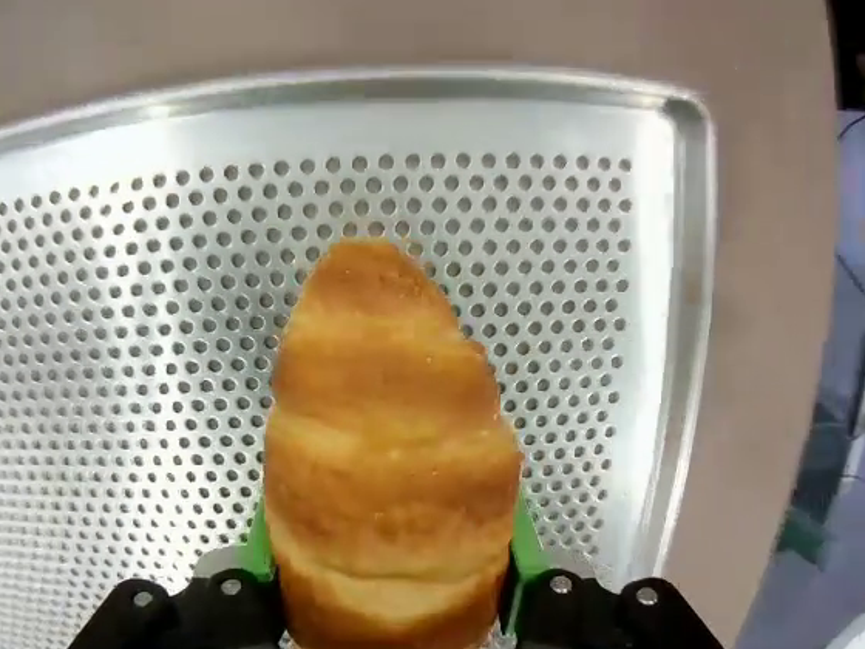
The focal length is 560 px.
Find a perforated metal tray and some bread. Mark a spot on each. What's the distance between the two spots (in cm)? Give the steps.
Perforated metal tray: pixel (102, 263), depth ≈ 17.1 cm
Bread: pixel (394, 456), depth ≈ 9.5 cm
Offset in the image plane ≈ 10.9 cm
Depth offset = 17.1 − 9.5 = 7.6 cm
Straight-line distance = √(offset in the image plane² + depth offset²) = √(10.9² + 7.6²) = 13.3 cm
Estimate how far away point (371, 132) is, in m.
0.17
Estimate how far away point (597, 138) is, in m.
0.17
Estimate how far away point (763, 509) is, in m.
0.23
